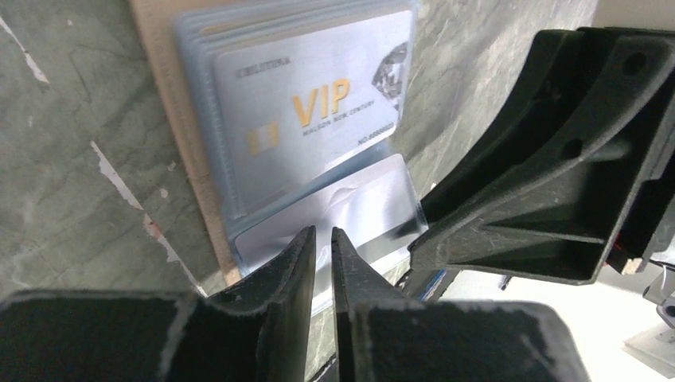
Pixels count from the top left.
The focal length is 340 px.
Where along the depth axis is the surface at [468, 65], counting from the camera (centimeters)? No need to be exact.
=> roughly 23 centimeters
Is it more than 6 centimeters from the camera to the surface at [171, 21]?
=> yep
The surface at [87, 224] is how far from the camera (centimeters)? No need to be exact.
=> roughly 9 centimeters
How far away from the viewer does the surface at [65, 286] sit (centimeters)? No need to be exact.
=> roughly 10 centimeters
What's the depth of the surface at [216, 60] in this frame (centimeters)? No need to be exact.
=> roughly 9 centimeters
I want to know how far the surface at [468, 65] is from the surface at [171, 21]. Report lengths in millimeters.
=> roughly 192 millimeters
